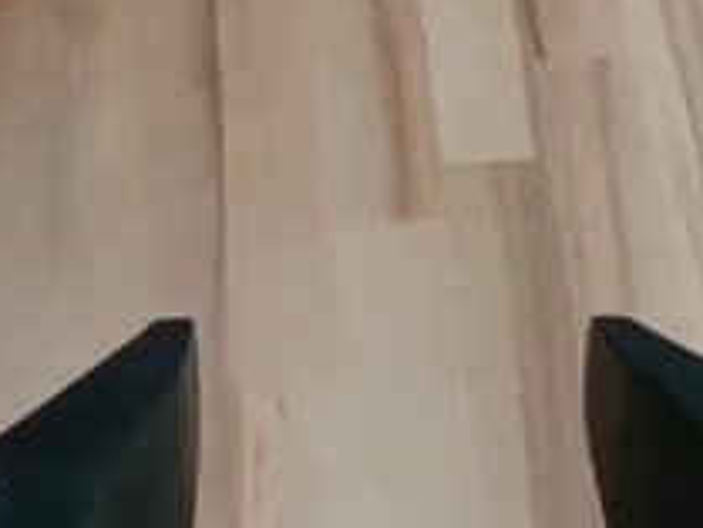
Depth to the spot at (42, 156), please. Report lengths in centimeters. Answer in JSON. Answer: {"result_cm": 45.8}
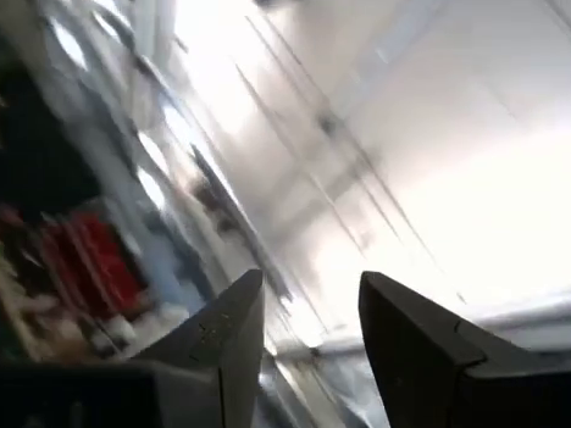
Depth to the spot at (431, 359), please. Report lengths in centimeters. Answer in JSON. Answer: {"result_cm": 6.6}
